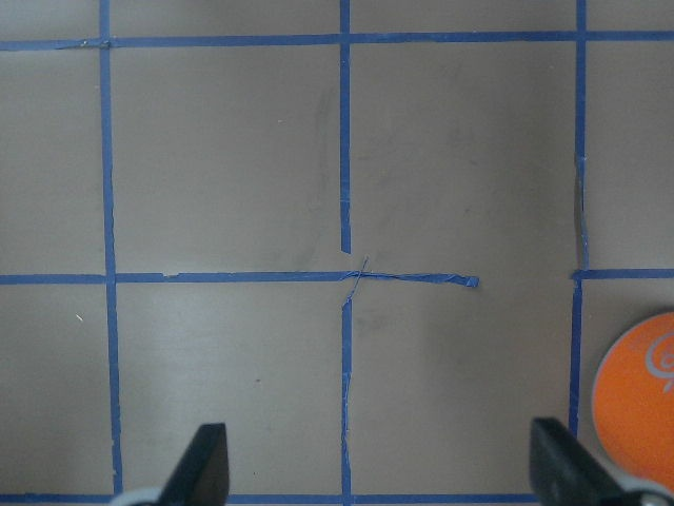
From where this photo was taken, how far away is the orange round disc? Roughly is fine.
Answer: That's 431 mm.
